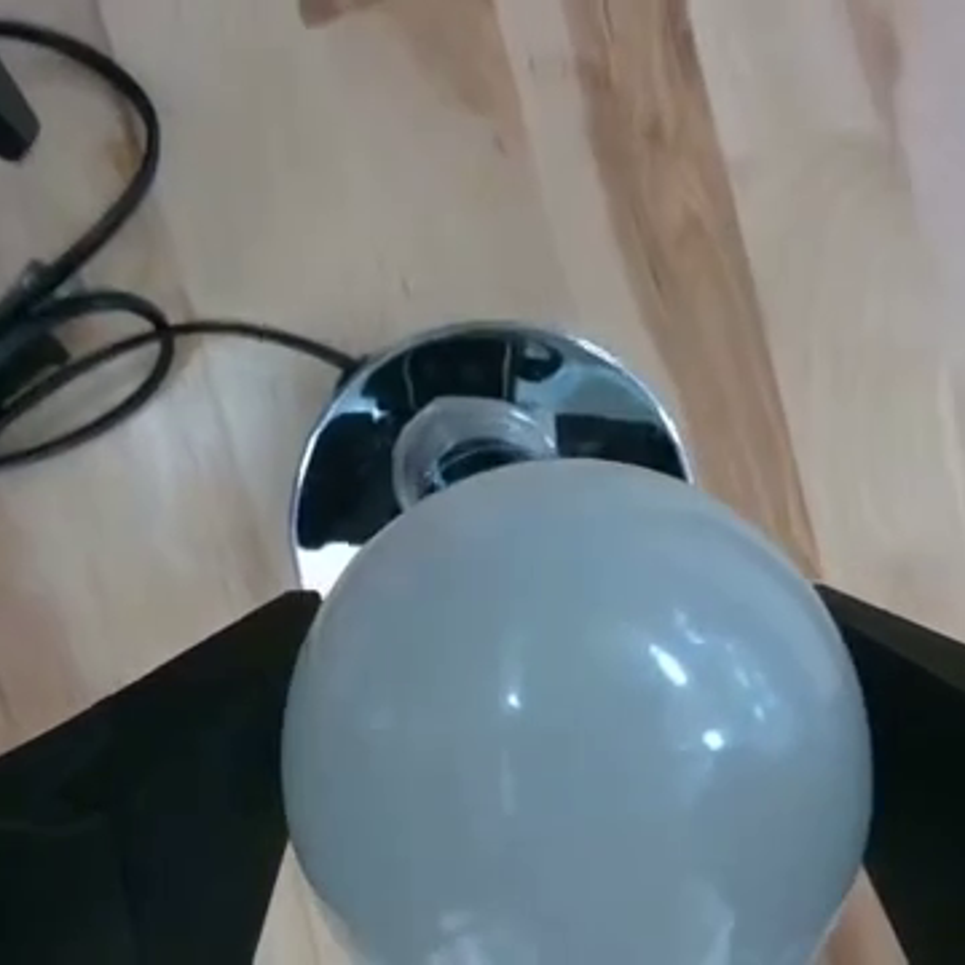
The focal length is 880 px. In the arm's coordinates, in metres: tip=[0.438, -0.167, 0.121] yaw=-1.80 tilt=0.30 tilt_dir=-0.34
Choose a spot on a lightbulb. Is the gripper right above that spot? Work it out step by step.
Lightbulb: pixel (577, 703)
Where the gripper would land: (579, 627)
Offset right in the image ≈ -0.005 m
Offset up in the image ≈ 0.002 m
Image right, in the arm's axes = (cos(yaw), sin(yaw)) = (cos(-1.80), sin(-1.80)) = (-0.227, -0.974)
Image up, in the arm's axes = (-sin(yaw), cos(yaw)) = (0.974, -0.227)
Move = offset right · image right + offset up · image up = -0.005 · (-0.227, -0.974) + 0.002 · (0.974, -0.227) = (0.003, 0.004) m
New position = tip + move = (0.438, -0.167) + (0.003, 0.004) = (0.441, -0.163) m
Distance to move = √(0.003² + 0.004²) = 0.005 m
Lined up (within 0.02 m)? 0.005 < 0.02, so yes
